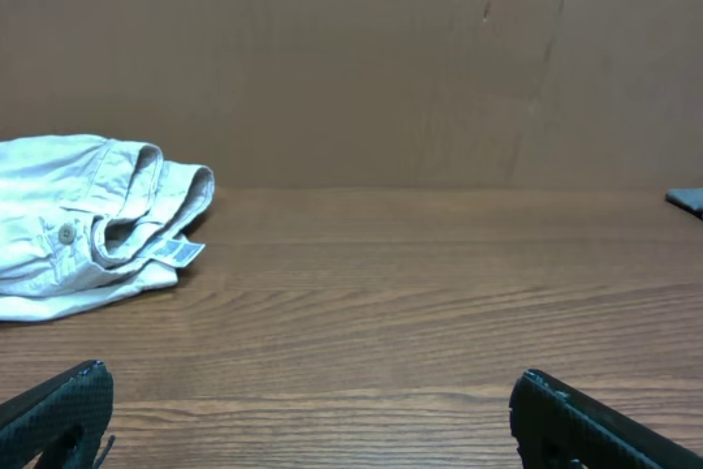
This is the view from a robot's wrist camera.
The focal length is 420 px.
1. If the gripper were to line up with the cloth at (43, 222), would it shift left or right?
Should be left.
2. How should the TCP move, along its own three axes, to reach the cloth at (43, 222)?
Shift 242 millimetres left, 81 millimetres down and 270 millimetres forward.
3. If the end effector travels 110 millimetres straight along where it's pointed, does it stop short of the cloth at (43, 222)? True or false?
True.
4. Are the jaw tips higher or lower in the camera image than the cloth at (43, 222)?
The jaw tips are lower in the camera image.
